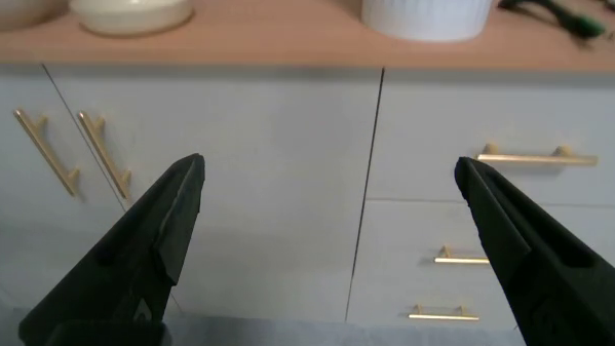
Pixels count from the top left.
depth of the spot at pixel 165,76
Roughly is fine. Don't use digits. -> forty centimetres
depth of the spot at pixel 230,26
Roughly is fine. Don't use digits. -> forty-one centimetres
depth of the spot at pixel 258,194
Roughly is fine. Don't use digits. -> fifty-three centimetres
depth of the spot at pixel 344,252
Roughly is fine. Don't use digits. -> sixty-two centimetres
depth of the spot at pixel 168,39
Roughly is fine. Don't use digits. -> thirty-nine centimetres
